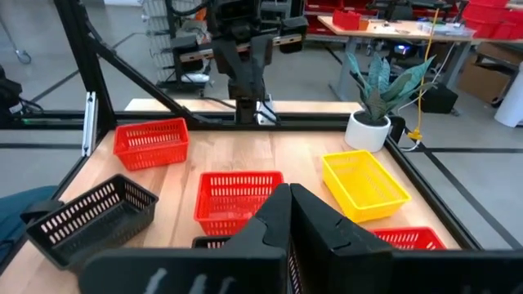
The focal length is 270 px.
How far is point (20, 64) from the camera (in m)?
3.214
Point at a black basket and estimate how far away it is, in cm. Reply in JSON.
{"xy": [100, 220], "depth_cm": 45.3}
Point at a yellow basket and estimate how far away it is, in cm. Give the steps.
Pixel: (369, 194)
Edges: (333, 153), (387, 216)
Apparent size = √((387 − 333)² + (216 − 153)²) = 83 px
Physical size ≈ 15.5 cm
Distance from the camera = focal length × physical size / apparent size = 270 × 15.5 / 83 = 50.4 cm
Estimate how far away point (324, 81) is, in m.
3.307
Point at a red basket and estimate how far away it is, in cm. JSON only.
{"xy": [234, 192], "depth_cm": 50.7}
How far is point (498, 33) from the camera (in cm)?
222.0
